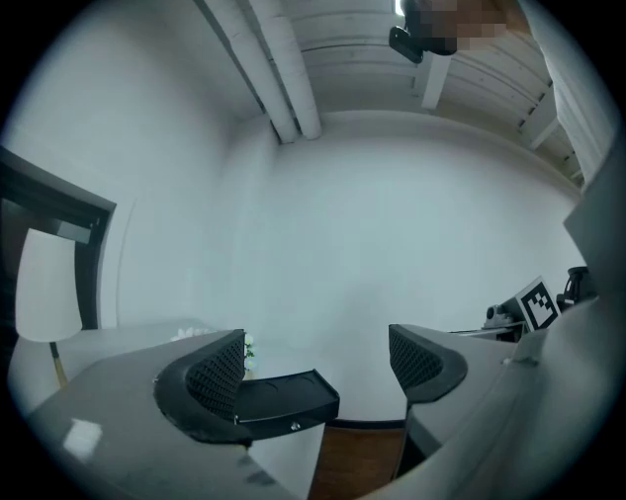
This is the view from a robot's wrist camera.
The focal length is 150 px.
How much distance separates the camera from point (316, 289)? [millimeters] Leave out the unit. 917
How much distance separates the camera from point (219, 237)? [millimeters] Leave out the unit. 918
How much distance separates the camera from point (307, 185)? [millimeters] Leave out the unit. 1077
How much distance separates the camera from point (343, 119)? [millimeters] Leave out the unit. 1099
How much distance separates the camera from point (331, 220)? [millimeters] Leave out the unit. 978
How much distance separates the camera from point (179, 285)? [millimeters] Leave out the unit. 787
